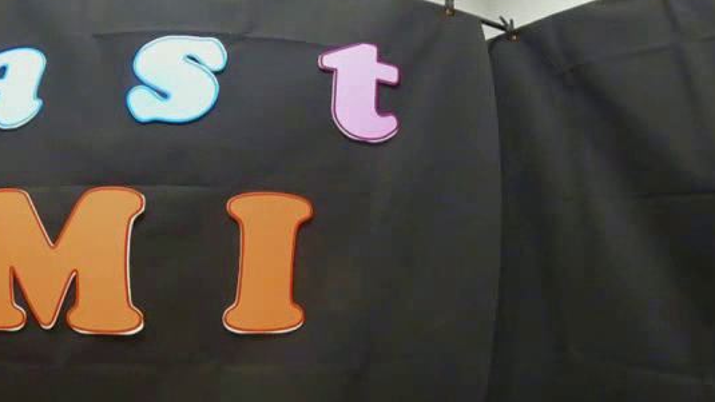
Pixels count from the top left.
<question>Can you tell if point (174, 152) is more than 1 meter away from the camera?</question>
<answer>No.</answer>
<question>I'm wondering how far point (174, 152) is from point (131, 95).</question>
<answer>The straight-line distance between point (131, 95) and point (174, 152) is 0.162 meters.</answer>
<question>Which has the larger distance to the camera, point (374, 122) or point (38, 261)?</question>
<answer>From the camera's viewpoint, the farther of point (374, 122) and point (38, 261) is point (374, 122).</answer>
